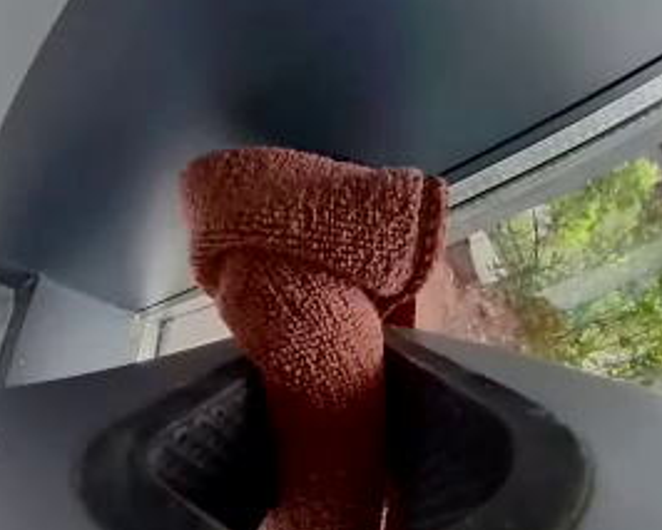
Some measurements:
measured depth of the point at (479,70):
87 mm.
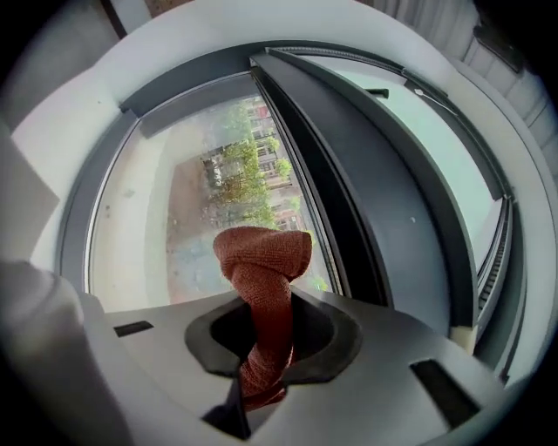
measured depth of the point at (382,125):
95 mm.
